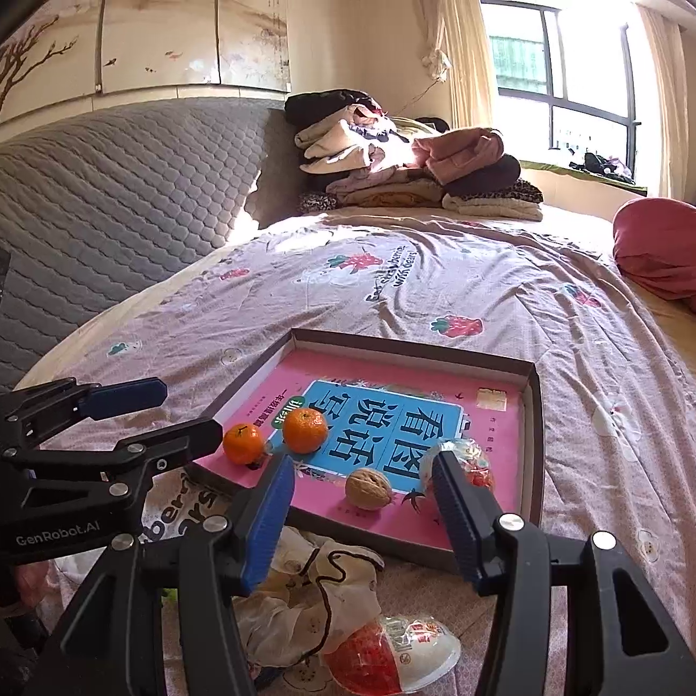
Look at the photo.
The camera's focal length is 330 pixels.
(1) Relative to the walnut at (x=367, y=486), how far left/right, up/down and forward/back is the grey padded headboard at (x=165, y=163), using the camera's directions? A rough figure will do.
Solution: left 584 millimeters, then up 696 millimeters, then forward 450 millimeters
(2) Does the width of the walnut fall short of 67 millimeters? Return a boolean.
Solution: true
